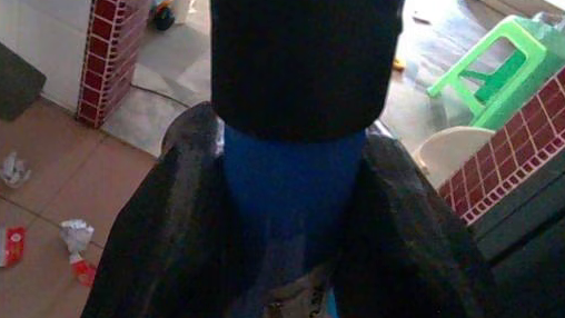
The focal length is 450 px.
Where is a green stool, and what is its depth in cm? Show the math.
Location: (542, 47)
Endpoints: (467, 105), (550, 26)
Apparent size = √((550 − 467)² + (105 − 26)²) = 115 px
Real size ≈ 40.1 cm
Depth = focal length × real size ÷ apparent size = 450 × 40.1 ÷ 115 = 156.9 cm
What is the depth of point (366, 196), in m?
0.07
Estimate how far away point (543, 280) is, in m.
0.92
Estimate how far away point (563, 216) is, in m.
0.89
